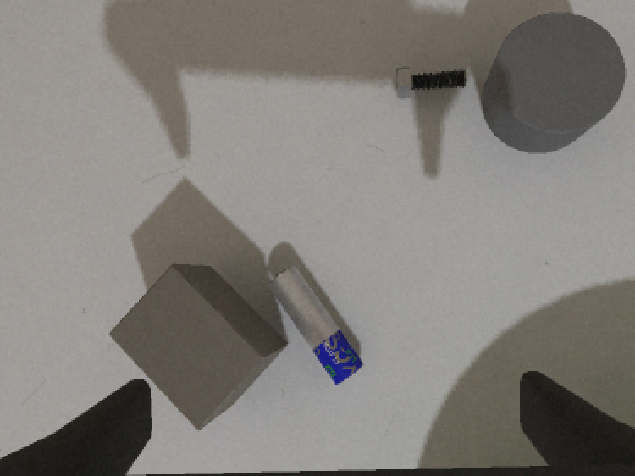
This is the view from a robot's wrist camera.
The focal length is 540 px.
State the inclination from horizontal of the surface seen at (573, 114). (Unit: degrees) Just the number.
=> 0
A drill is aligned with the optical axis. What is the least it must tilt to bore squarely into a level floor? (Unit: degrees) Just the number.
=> 10
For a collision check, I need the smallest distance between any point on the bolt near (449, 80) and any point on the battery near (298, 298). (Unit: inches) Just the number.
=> 3
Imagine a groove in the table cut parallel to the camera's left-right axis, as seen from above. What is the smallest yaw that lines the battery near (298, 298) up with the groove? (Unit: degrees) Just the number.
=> 54
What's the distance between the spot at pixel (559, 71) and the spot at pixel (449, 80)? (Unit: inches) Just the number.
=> 2
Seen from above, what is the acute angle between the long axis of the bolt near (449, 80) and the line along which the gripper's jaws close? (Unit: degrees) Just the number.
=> 1
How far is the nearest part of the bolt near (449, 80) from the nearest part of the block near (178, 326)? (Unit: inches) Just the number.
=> 4
